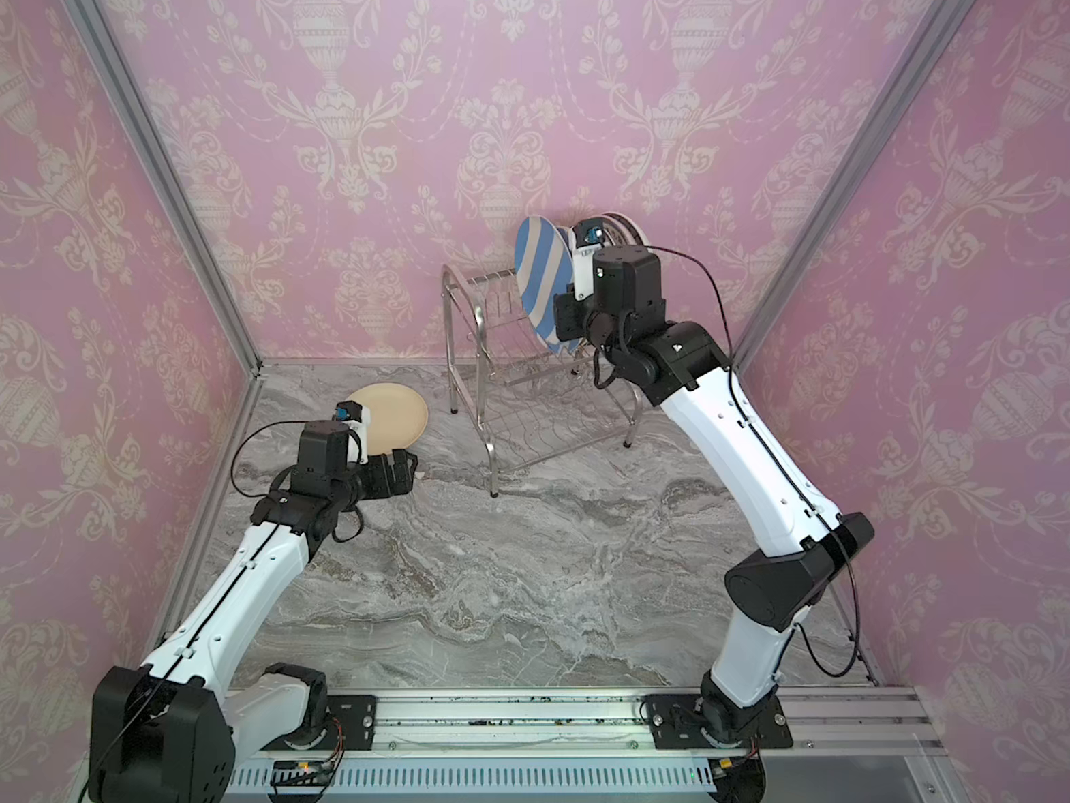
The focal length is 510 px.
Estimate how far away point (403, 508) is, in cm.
98.8
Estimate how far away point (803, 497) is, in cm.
46.3
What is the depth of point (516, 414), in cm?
107.4
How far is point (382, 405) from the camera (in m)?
1.125
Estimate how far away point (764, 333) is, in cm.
117.4
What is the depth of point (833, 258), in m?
0.959
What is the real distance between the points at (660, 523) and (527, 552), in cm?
26.4
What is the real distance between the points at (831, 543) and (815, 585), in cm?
4.2
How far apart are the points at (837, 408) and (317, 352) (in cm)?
112.4
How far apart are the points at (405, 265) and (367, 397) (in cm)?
30.3
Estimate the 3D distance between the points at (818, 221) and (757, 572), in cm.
78.8
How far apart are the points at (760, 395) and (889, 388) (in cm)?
36.2
